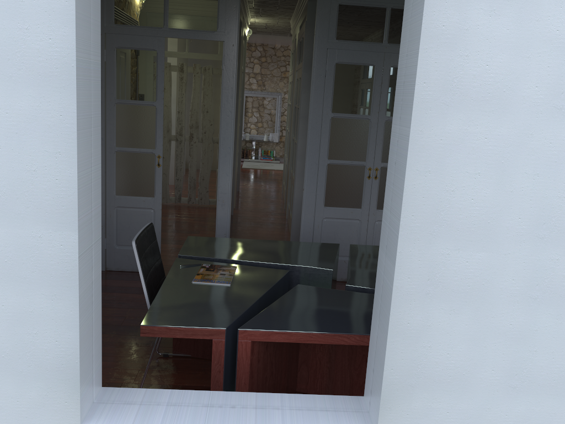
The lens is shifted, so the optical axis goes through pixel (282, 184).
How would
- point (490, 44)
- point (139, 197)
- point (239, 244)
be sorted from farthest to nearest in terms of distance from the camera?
point (139, 197), point (239, 244), point (490, 44)

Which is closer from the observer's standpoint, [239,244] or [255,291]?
[255,291]

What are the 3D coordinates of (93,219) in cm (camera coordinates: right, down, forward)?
(-60, 11, 156)

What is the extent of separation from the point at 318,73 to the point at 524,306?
305 cm

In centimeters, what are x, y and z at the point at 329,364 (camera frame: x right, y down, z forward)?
(27, 105, 286)

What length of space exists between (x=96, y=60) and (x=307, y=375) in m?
2.19

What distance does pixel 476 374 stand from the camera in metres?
1.79

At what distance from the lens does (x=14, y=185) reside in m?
1.60

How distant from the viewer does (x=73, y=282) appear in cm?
167

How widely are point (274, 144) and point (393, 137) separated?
449 inches

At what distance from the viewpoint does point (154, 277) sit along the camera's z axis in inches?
114

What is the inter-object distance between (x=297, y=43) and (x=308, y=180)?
310cm

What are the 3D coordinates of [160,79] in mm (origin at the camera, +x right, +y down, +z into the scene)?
(-1083, -938, 4348)

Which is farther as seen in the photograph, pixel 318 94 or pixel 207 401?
pixel 318 94

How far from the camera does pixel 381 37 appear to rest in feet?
14.3

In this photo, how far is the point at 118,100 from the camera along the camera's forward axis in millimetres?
4378

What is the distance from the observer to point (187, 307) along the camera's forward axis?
2483mm

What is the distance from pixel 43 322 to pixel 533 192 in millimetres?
1745

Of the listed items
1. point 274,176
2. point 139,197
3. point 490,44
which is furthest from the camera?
point 274,176

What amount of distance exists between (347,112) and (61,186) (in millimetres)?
3230

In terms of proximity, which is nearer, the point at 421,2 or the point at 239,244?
the point at 421,2

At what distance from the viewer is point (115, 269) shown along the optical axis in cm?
465

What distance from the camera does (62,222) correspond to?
163cm
